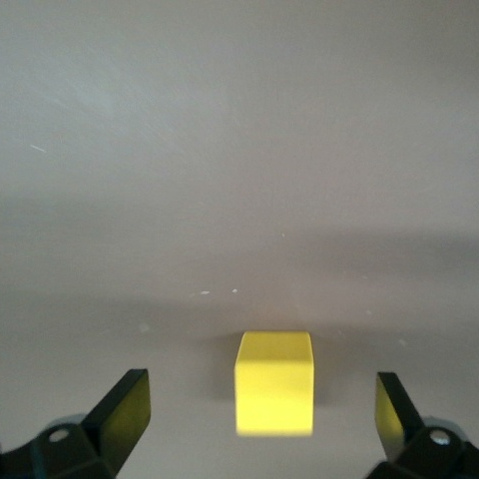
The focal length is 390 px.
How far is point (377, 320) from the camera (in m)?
0.29
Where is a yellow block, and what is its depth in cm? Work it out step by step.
Pixel: (274, 359)
Edge pixels: (274, 331), (274, 435)
Size in pixels = 435 − 331 = 104 px
Actual size ≈ 6.9 cm
Distance = focal length × actual size / size in pixels = 390 × 6.9 / 104 = 25.9 cm
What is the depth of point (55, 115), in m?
0.26
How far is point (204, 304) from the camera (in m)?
0.28
